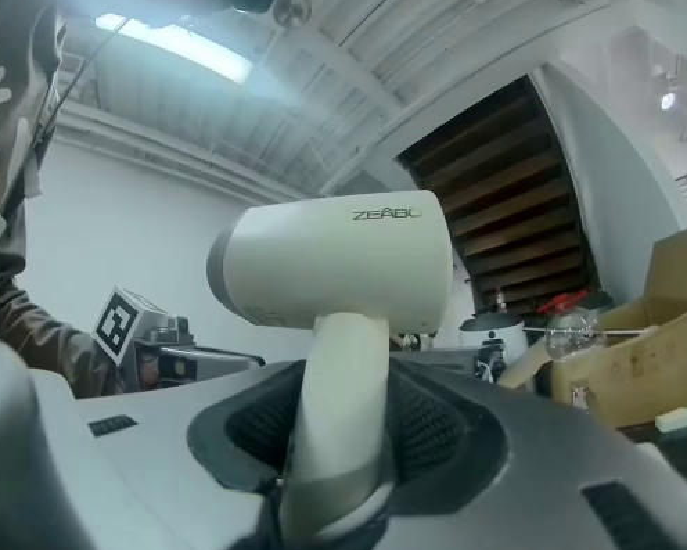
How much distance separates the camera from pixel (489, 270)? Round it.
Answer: 2.1 m
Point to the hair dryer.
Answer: (331, 258)
